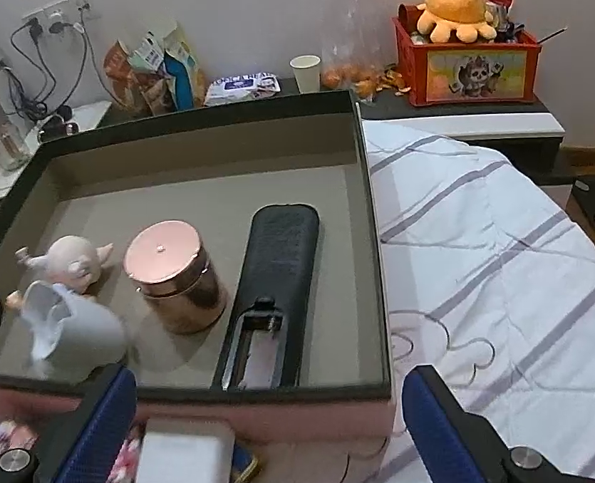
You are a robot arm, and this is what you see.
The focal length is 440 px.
The spot at (54, 404) and the spot at (363, 115) differ in depth, and the closer of them is the spot at (54, 404).
The depth of the spot at (119, 76) exceeds that of the spot at (277, 471) by 31.1 inches.
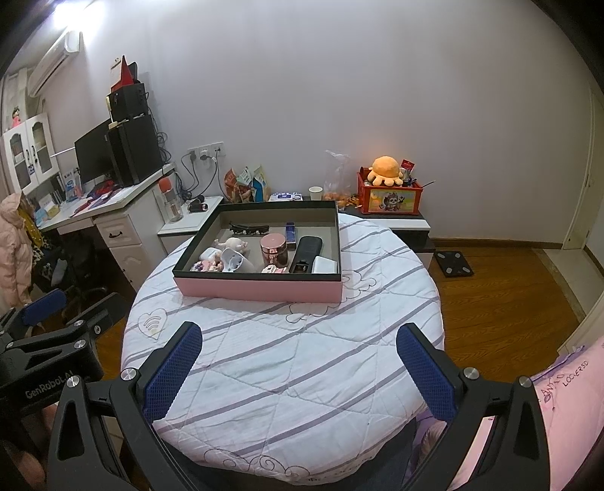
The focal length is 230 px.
The striped white quilted cover @ (287, 363) and the rose-gold jar @ (273, 248) differ in depth, and the closer of them is the striped white quilted cover.
The depth of the spot at (352, 189) exceeds that of the pale figurine @ (236, 244) by 32.2 inches.
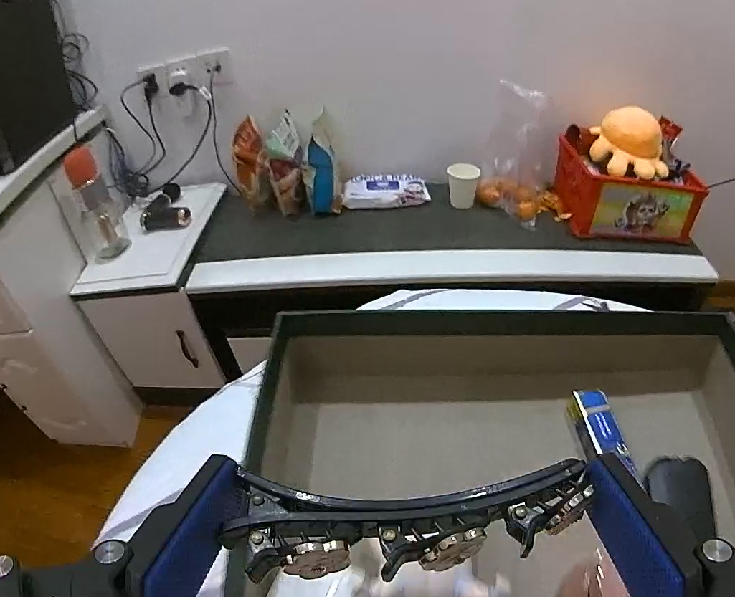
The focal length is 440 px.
The spot at (321, 177) and the box @ (492, 322) differ in depth, and the closer of them is the box @ (492, 322).
The depth of the spot at (204, 360) exceeds that of the spot at (666, 183) by 8.1 inches.
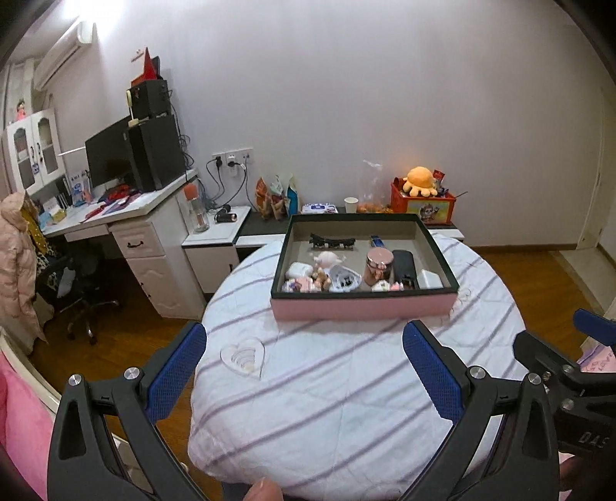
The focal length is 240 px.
The spot at (334, 80) and the round worktop @ (347, 385) differ in depth, and the closer of them is the round worktop @ (347, 385).
The depth of the spot at (272, 53) exceeds that of the spot at (452, 365) by 30.5 inches.
